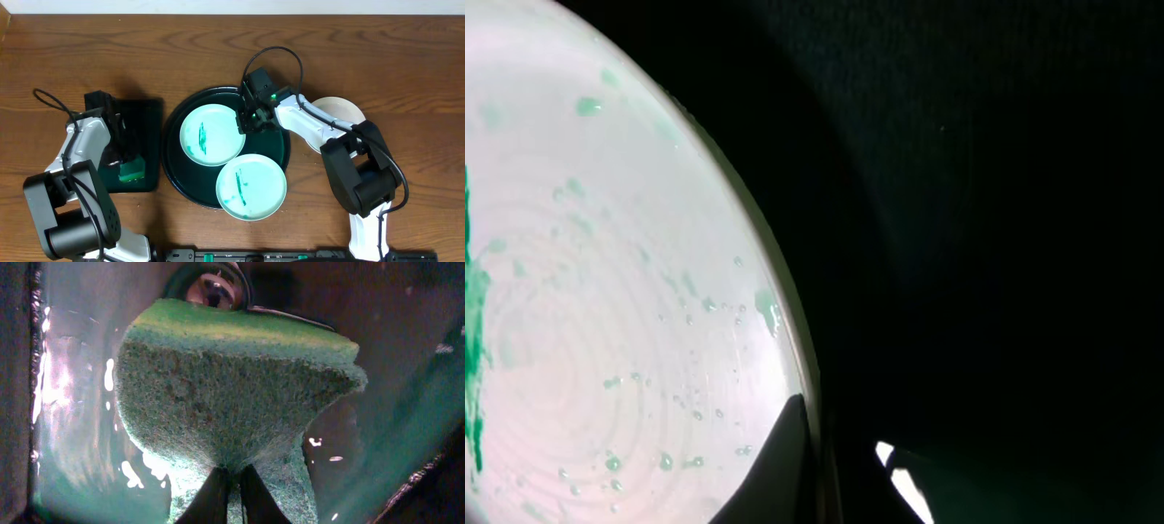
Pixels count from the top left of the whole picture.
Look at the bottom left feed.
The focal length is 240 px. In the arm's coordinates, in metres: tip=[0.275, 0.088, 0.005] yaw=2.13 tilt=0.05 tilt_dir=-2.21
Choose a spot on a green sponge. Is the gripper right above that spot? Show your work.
Green sponge: at (232, 386)
Going straight down, the gripper lands at: (231, 477)
Gap right in the image ≈ 0.001 m
Gap up in the image ≈ 0.041 m
Image right, in the arm's axes = (cos(yaw), sin(yaw)) = (cos(2.13), sin(2.13)) = (-0.531, 0.848)
Image up, in the arm's axes = (-sin(yaw), cos(yaw)) = (-0.848, -0.531)
Move = gap right × image right + gap up × image up = 0.001 × (-0.531, 0.848) + 0.041 × (-0.848, -0.531) = (-0.035, -0.021) m
Goal = tip + move = (0.275, 0.088) + (-0.035, -0.021) = (0.240, 0.067) m
Distance to move = √((-0.035)² + (-0.021)²) = 0.041 m
Lined up (within 0.02 m)? 0.041 ≥ 0.02, so no
